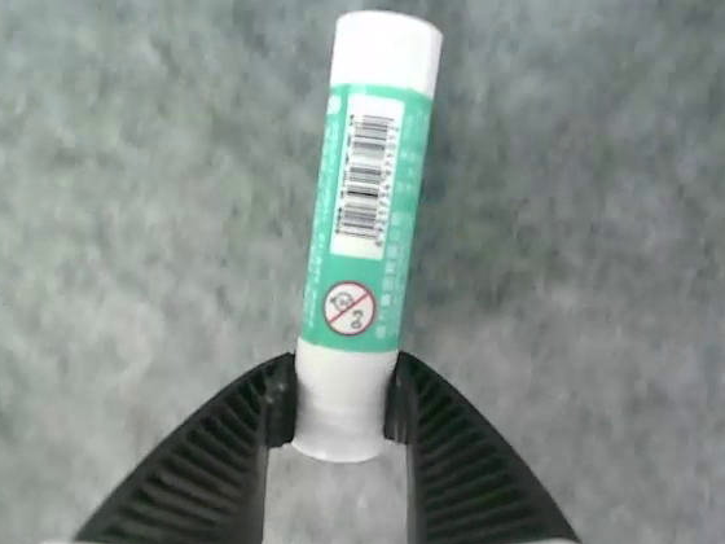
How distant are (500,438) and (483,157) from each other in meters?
0.058

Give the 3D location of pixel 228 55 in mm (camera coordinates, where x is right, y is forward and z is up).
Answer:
(-27, 118, 43)

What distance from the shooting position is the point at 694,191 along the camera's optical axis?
12.7 cm

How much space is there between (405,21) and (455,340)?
7.1 cm

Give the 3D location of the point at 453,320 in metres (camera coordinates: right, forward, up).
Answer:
(0.021, 0.136, -0.011)

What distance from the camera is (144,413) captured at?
146 mm

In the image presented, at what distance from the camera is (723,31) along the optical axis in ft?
0.381

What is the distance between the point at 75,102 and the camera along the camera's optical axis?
0.122m

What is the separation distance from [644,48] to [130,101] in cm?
10.5

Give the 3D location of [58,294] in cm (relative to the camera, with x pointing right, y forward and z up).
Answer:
(-6.9, 13.6, -0.5)

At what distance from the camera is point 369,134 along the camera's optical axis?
0.105 meters

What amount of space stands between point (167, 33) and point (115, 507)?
0.286 feet

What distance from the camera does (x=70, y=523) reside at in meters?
0.160

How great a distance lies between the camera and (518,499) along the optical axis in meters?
0.089

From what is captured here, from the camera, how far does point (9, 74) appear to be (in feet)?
0.393

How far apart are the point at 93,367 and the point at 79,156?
0.050 metres

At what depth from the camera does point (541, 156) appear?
124 mm

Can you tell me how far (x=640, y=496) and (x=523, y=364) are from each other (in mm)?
52
